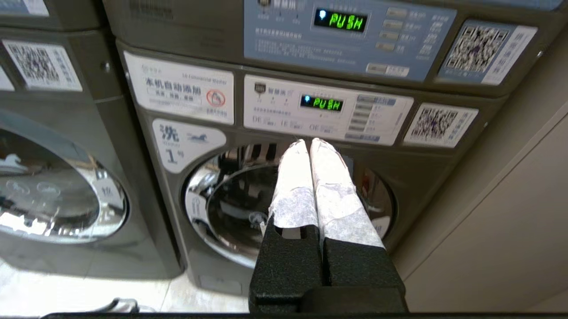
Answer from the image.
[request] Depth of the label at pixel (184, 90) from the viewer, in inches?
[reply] 19.7in.
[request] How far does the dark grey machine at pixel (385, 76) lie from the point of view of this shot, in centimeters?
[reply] 44.6cm.
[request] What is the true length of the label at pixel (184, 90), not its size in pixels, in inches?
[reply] 7.4in.
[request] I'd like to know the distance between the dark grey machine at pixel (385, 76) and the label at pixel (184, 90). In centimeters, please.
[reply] 33.3cm.
